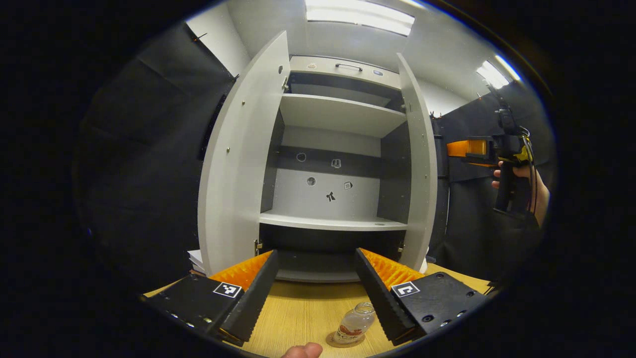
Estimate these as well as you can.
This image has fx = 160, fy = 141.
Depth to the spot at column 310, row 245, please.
approximately 64.8 cm
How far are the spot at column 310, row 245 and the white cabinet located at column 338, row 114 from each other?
approximately 62.7 cm
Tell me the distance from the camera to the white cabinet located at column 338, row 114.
approximately 55.0 cm
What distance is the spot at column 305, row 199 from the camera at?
approximately 67.5 cm
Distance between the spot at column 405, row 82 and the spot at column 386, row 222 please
approximately 62.4 cm
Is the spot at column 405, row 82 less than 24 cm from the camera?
nope
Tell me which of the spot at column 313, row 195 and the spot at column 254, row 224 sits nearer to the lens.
the spot at column 254, row 224
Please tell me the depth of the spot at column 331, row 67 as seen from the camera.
approximately 48.5 cm
